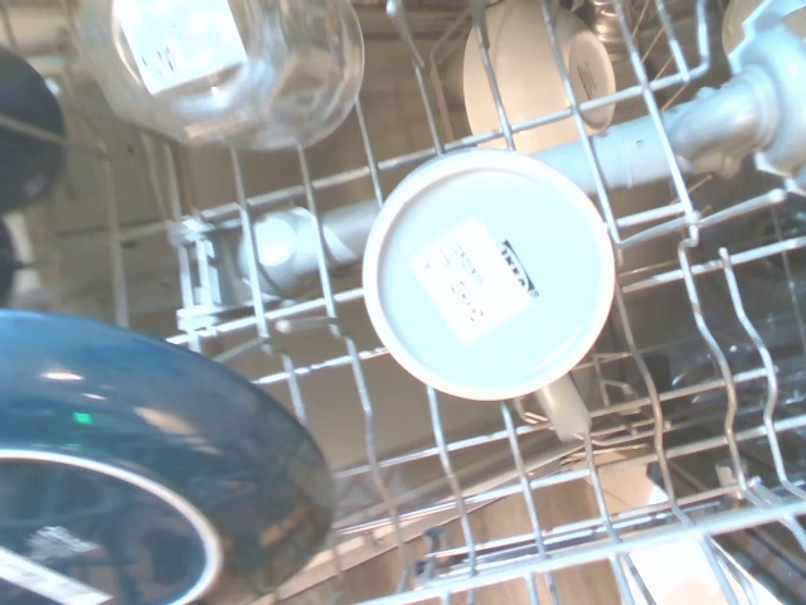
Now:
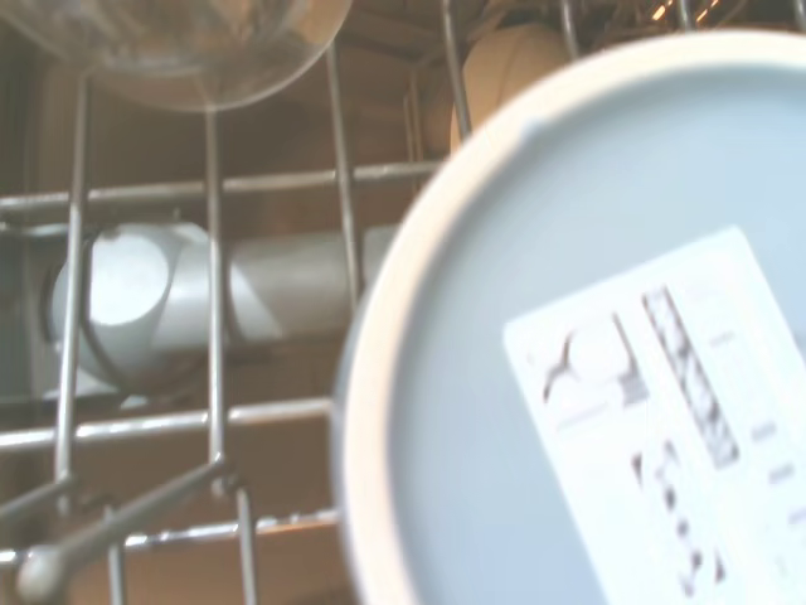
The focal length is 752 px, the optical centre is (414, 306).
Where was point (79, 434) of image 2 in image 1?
[267, 315]
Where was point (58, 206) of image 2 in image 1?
[234, 210]
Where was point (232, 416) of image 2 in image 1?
[336, 297]
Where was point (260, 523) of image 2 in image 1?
[361, 354]
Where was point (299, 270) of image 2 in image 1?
[357, 222]
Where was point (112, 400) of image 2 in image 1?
[278, 302]
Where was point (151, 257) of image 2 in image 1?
[284, 228]
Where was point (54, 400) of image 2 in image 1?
[250, 305]
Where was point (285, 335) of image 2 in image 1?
[356, 257]
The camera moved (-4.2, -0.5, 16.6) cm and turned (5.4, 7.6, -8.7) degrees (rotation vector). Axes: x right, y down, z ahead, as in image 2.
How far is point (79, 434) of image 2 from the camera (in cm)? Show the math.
Same point in image 1: (267, 315)
Lens distortion: small
With the camera's turn undone = (267, 315) rotated by (-5.4, -7.6, 8.7) degrees = (154, 357)
Disparity in y = 357 - 434 = -77 px
Pixels from centre = 357 - 306 = 51 px
Depth = (focal length * move down - pixels from centre * move ahead) / disparity = (752 * (-0.5) - 51 * 16.6) / (-77) = (-376 - 846.6) / (-77) = -1222.6 / (-77) = 15.9 cm
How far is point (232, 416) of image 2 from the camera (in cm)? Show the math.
Same point in image 1: (336, 297)
Lens distortion: small
With the camera's turn undone = (336, 297) rotated by (-5.4, -7.6, 8.7) degrees = (230, 349)
Disparity in y = 349 - 416 = -67 px
Pixels from centre = 349 - 306 = 43 px
Depth = (focal length * move down - pixels from centre * move ahead) / disparity = (752 * (-0.5) - 43 * 16.6) / (-67) = (-376 - 713.8) / (-67) = -1089.8 / (-67) = 16.3 cm
